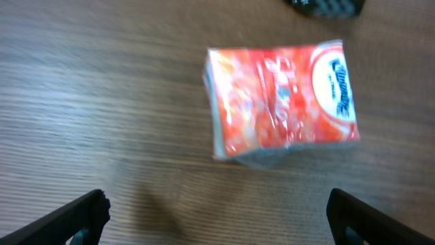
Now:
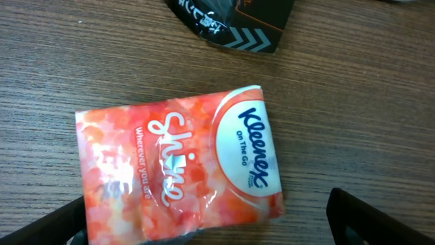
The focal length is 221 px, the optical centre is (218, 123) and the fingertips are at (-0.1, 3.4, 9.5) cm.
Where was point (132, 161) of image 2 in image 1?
[256, 87]
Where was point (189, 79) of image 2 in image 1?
[281, 39]
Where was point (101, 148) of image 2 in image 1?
[233, 76]
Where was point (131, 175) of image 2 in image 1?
[255, 97]
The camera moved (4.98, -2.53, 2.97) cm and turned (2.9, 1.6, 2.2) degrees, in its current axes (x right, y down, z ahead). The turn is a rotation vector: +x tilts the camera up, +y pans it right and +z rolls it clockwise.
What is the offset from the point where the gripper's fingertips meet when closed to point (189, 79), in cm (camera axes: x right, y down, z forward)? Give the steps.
Match in image 1: (281, 39)
Lens distortion: small
Without the rotation = (281, 39) rotated by (-2.9, -1.6, -2.2) degrees = (270, 50)
Shift in x = 270 − 189 = 81 px
Pixels from centre = 270 − 218 = 52 px
Depth = (focal length × move right − pixels from centre × move ahead) / shift = (221 × 4.98 − 52 × 2.97) / 81 = (1100.58 − 154.44) / 81 = 946.14 / 81 = 11.7 cm
Right of the camera = (x − centre x) × depth / focal length = (189 − 218) × 11.7 / 221 = -1.5 cm
Down from the camera = (y − centre y) × depth / focal length = (79 − 123) × 11.7 / 221 = -2.3 cm
From the fingertips = (right, down, depth) − fingertips = (-1.5, -2.3, 11.7) − (-0.1, 3.4, 9.5) = (-1.4, -5.7, 2.2) cm
If I closed now, would that point be between the fingertips? no
